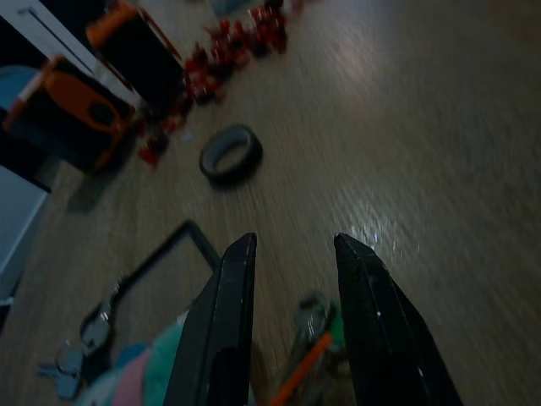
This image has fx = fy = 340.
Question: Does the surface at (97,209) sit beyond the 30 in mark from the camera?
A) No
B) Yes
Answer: A

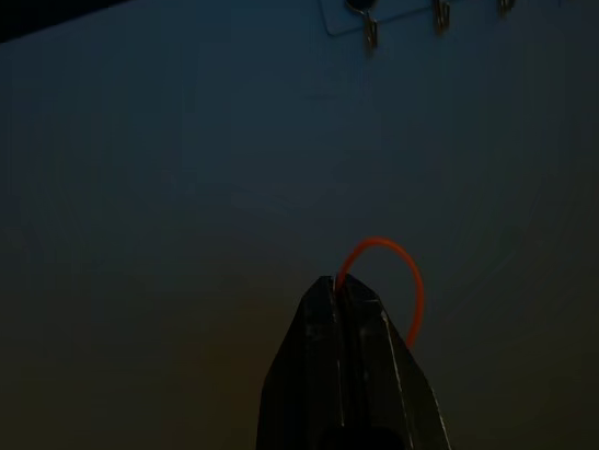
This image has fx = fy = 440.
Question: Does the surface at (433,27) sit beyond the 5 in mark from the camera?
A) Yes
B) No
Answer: A

